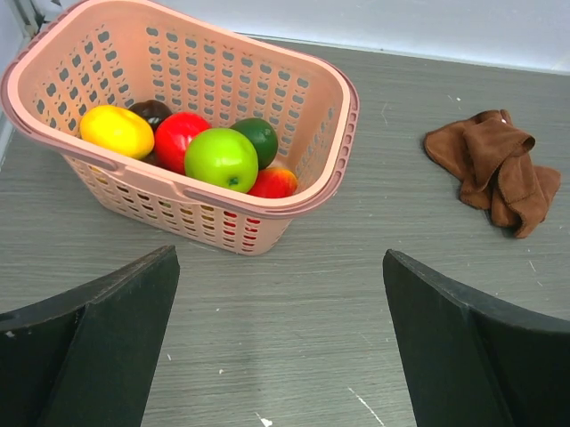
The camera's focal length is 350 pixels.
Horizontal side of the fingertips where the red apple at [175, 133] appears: left
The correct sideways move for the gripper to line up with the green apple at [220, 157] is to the left.
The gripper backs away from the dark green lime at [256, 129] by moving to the right.
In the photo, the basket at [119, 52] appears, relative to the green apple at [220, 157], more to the left.
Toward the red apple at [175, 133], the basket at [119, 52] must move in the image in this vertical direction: down.
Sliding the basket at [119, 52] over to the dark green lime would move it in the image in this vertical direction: down.
